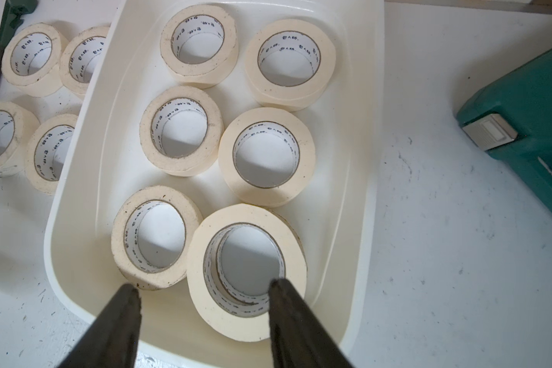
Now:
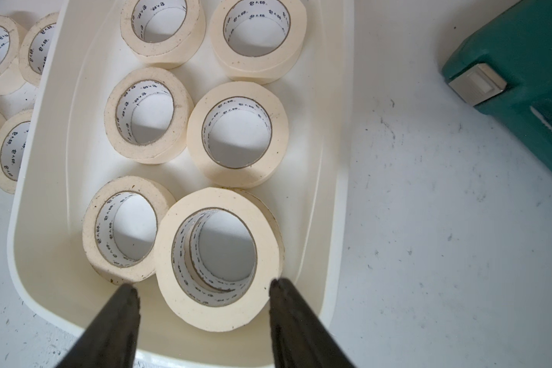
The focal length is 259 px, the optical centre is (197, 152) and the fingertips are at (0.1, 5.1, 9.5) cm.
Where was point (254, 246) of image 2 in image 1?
[281, 264]
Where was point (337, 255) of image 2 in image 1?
[363, 280]
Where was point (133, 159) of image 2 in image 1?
[165, 170]
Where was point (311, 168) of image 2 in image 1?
[333, 194]
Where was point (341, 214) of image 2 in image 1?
[368, 239]
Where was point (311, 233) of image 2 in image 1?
[333, 256]
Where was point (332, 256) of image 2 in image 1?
[358, 278]
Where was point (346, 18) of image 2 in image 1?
[377, 62]
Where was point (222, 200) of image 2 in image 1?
[255, 216]
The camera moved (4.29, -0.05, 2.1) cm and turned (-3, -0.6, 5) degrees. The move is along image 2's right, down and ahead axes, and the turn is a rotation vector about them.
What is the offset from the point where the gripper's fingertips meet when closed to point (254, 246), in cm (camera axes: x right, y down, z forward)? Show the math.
In image 1: (281, 264)
Lens distortion: small
Corrected for the turn = (281, 264) rotated by (3, 0.6, -5) degrees = (291, 241)
Parallax in x = 291 - 254 = 37 px
Pixels from centre = 291 - 197 = 94 px
Depth = (focal length · move right - pixels from centre · move ahead) / parallax = (259 · 4.29 - 94 · 2.1) / 37 = (1111.11 - 197.4) / 37 = 913.71 / 37 = 24.7 cm
Right of the camera ≈ 5.4 cm
Down from the camera ≈ 8.4 cm
Offset = (right, down, depth) - fingertips = (5.4, 8.4, 24.7) - (0.1, 5.1, 9.5) = (5.3, 3.3, 15.2) cm
Is that point where the fingertips would close? no
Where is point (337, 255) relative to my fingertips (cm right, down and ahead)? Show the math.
In image 1: (363, 280)
Lens distortion: small
Corrected for the turn = (363, 280) rotated by (3, 0.6, -5) degrees = (373, 250)
Parallax in x = 373 - 337 = 36 px
Pixels from centre = 373 - 197 = 176 px
Depth = (focal length · move right - pixels from centre · move ahead) / parallax = (259 · 4.29 - 176 · 2.1) / 36 = (1111.11 - 369.6) / 36 = 741.51 / 36 = 20.6 cm
Right of the camera ≈ 11.2 cm
Down from the camera ≈ 7.7 cm
Offset = (right, down, depth) - fingertips = (11.2, 7.7, 20.6) - (0.1, 5.1, 9.5) = (11.1, 2.6, 11.1) cm
Is that point where the fingertips would close? no
